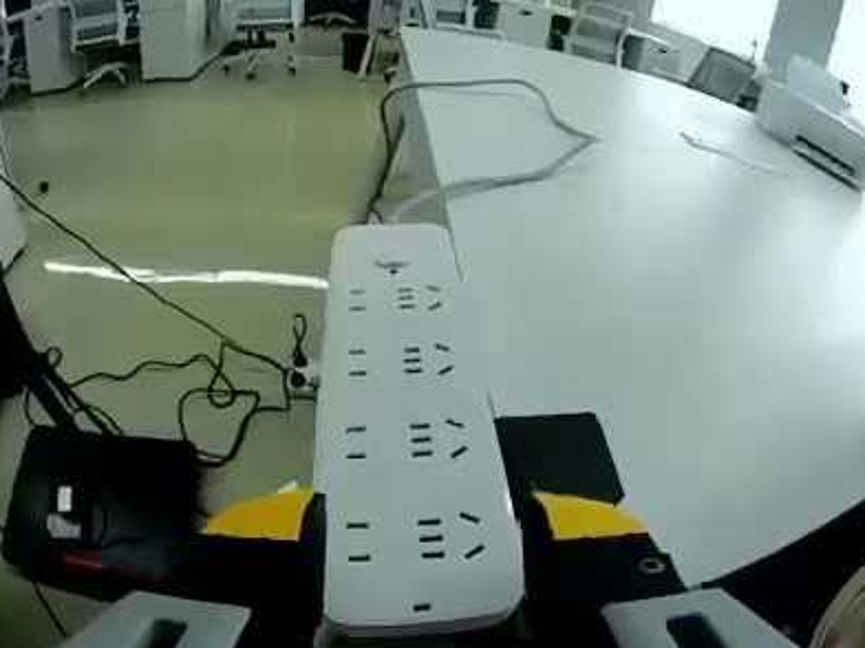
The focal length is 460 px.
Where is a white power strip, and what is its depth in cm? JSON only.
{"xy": [420, 523], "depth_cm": 14.8}
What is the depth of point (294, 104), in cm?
265.5
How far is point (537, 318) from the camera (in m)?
0.260
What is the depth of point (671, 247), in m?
0.349
